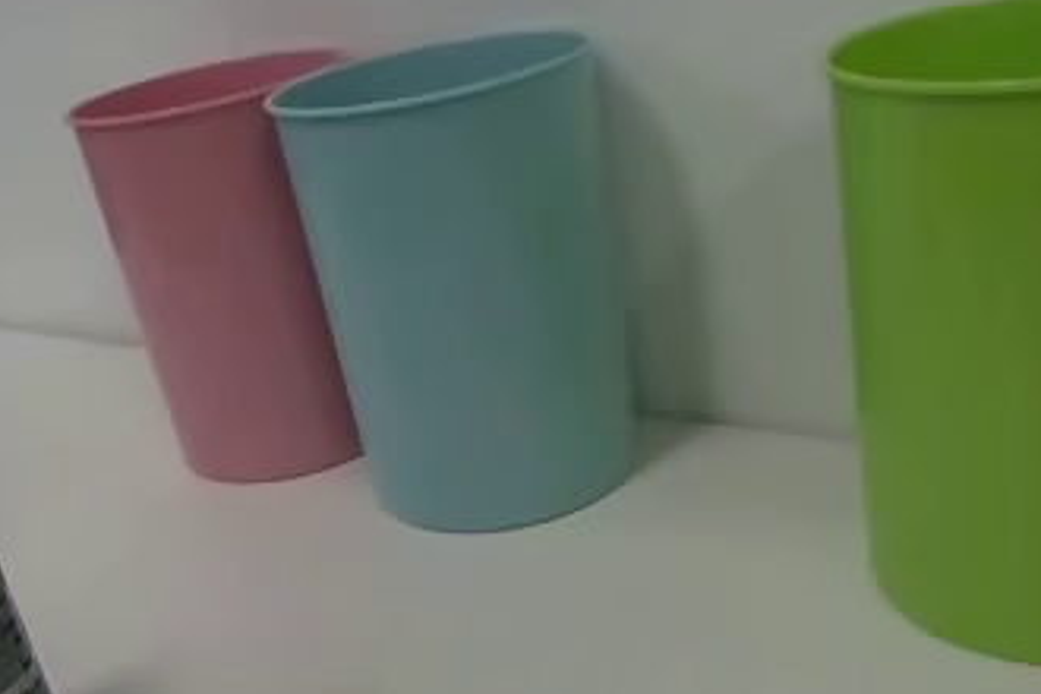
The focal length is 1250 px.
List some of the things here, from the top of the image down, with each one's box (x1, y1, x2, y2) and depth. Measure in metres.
1. light blue trash bin: [268, 32, 634, 530], 0.555 m
2. pink trash bin: [69, 50, 360, 483], 0.648 m

